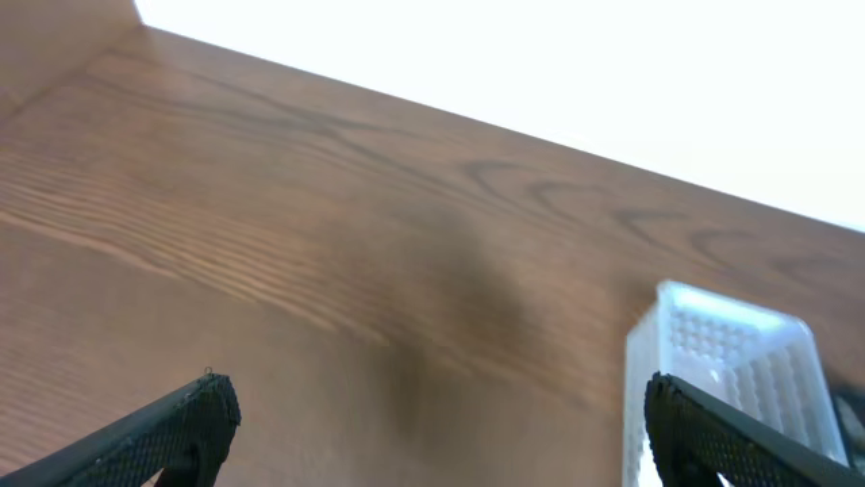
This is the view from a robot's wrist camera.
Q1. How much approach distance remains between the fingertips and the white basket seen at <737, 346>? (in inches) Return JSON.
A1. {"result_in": 9.7}

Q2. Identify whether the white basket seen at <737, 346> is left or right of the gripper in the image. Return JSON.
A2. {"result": "right"}

